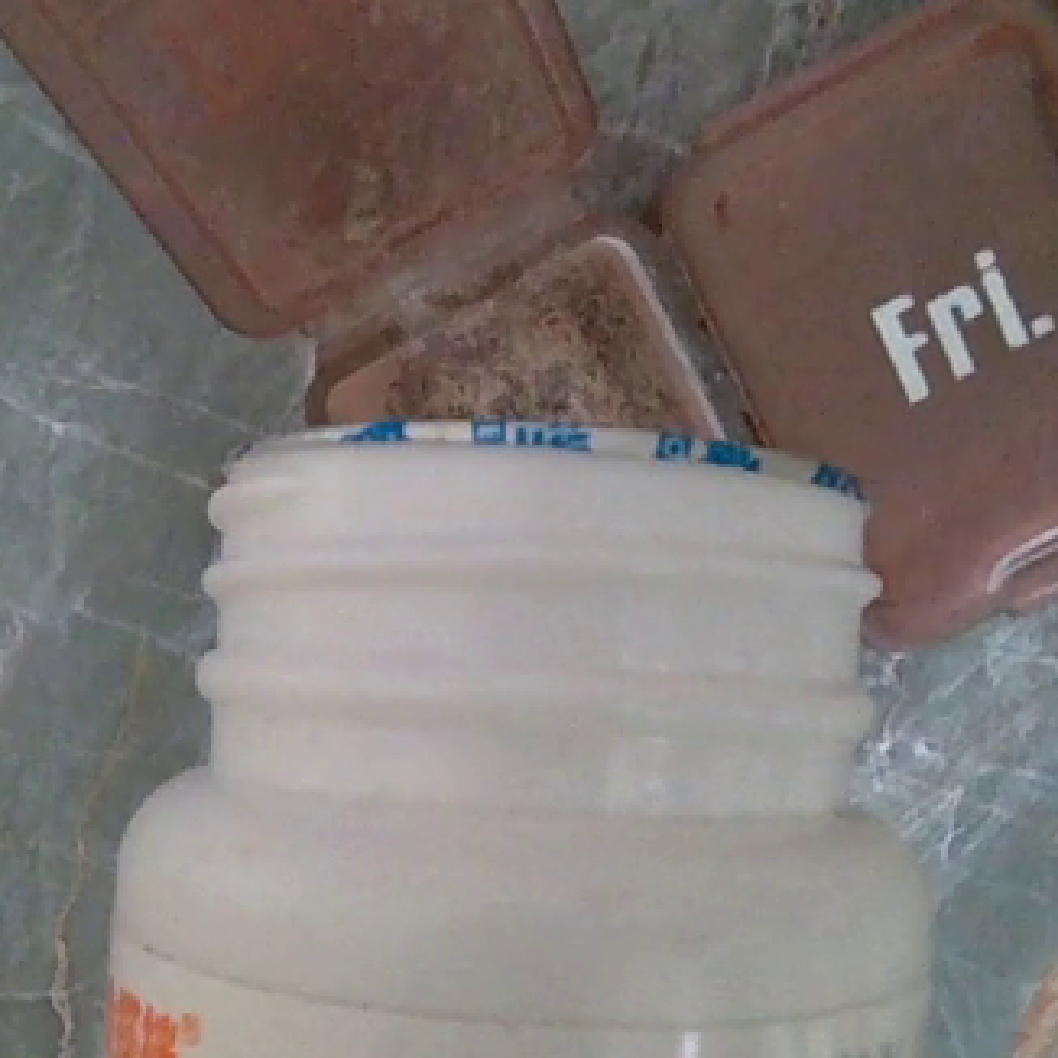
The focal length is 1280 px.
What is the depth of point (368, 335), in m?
0.087
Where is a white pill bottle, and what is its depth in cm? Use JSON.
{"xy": [517, 1030], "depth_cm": 5.4}
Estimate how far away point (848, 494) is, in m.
0.065
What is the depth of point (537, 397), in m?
0.090
